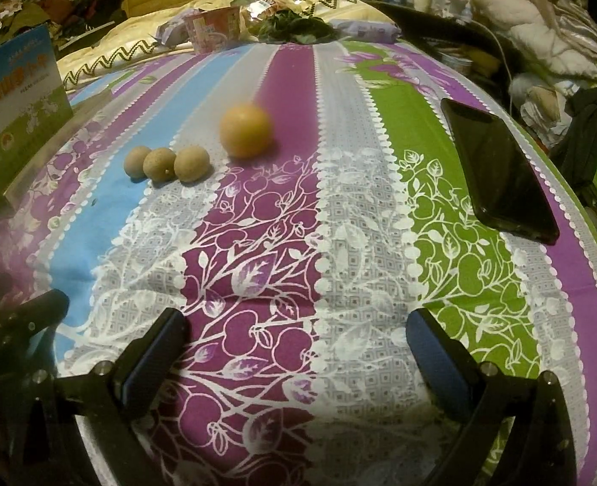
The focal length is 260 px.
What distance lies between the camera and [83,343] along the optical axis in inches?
3.53

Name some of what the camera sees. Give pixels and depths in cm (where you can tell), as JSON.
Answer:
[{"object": "red bowl", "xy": [212, 28], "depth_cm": 37.4}, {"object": "striped floral cloth", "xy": [338, 162], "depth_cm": 15.8}, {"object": "orange", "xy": [246, 130], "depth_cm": 15.0}, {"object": "blue-green printed box", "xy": [10, 111]}, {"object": "black phone", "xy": [499, 171], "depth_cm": 14.1}]

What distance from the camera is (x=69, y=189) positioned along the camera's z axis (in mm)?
165

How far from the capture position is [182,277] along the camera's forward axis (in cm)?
11.4

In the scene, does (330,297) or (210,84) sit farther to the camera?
(210,84)

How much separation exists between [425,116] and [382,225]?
0.141 metres

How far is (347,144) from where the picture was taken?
0.171 metres

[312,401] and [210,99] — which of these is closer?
[312,401]

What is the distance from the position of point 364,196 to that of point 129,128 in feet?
0.831

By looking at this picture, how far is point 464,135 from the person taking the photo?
16.6cm

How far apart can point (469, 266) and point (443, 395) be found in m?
0.067

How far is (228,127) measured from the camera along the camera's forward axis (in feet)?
0.502

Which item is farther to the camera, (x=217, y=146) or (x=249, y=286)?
(x=217, y=146)

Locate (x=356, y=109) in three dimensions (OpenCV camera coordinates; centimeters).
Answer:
(5.1, -11.4, 20.0)

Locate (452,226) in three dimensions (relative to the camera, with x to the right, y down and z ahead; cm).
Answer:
(8.2, -0.9, 12.2)

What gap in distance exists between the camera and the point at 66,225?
142 mm

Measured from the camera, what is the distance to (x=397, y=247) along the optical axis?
116mm

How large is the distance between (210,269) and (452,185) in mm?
147
